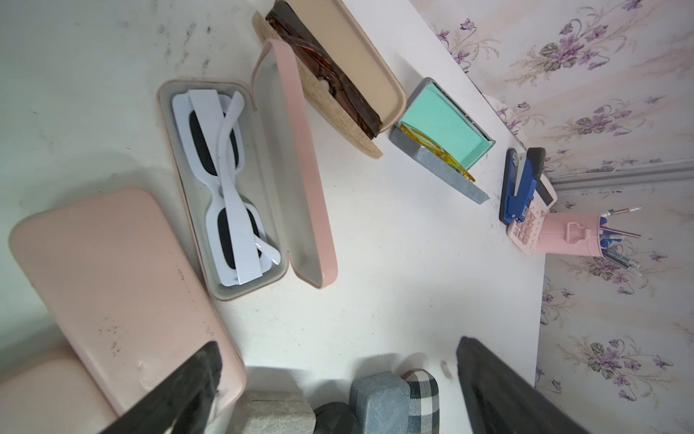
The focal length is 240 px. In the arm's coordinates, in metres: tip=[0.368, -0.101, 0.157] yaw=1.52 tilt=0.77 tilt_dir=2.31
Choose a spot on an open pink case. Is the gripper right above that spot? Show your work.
Open pink case: pixel (300, 169)
Spot straight below the gripper: (252, 283)
Offset right in the image ~ 0.014 m
Offset up in the image ~ 0.084 m
Image right, in the arm's axes = (cos(yaw), sin(yaw)) = (cos(1.52), sin(1.52)) = (0.051, 0.999)
Image up, in the arm's axes = (-sin(yaw), cos(yaw)) = (-0.999, 0.051)
Move = offset right * image right + offset up * image up = 0.014 * (0.051, 0.999) + 0.084 * (-0.999, 0.051) = (-0.083, 0.018) m
Target = tip + move = (0.368, -0.101) + (-0.083, 0.018) = (0.285, -0.083) m
Length of the move = sqrt((-0.083)**2 + 0.018**2) = 0.085 m
Lined up (within 0.02 m)? 0.085 >= 0.02, so no
